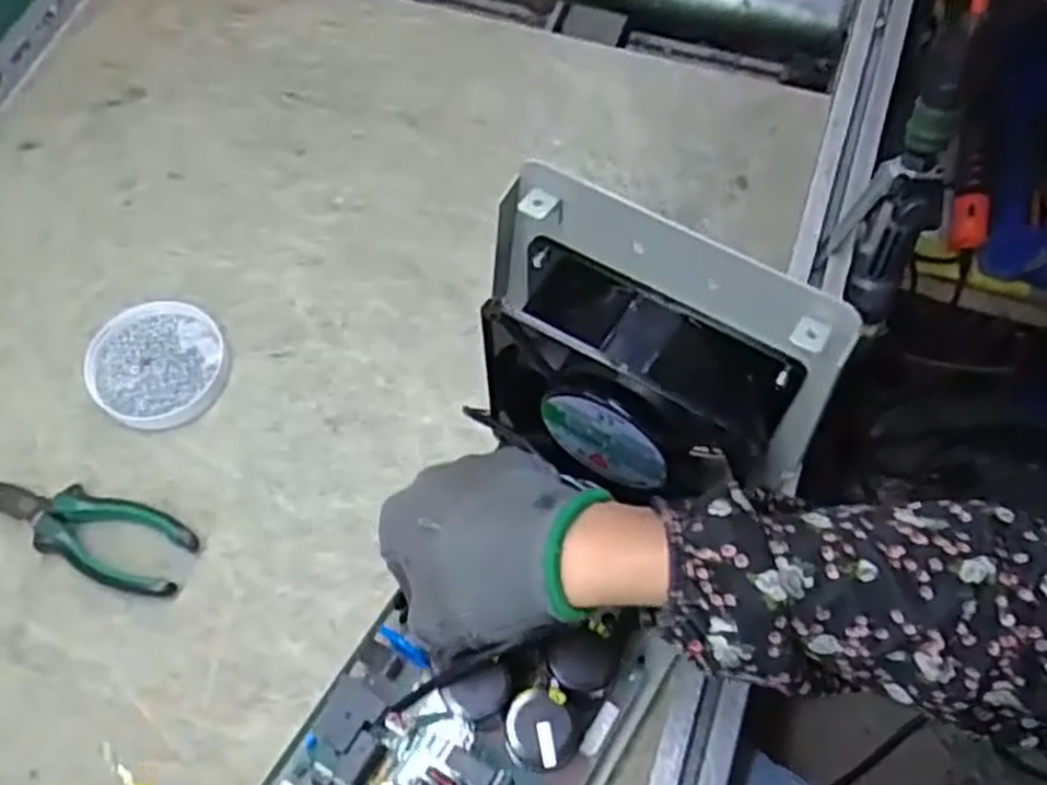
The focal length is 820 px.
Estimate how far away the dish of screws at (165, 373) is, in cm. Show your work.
Edges: (83, 365), (228, 365)
Real size ≈ 9.6 cm
Size in the image = 228 − 83 = 145 px
Distance from the camera = focal length × real size ÷ size in the image = 820 × 9.6 ÷ 145 = 54.3 cm
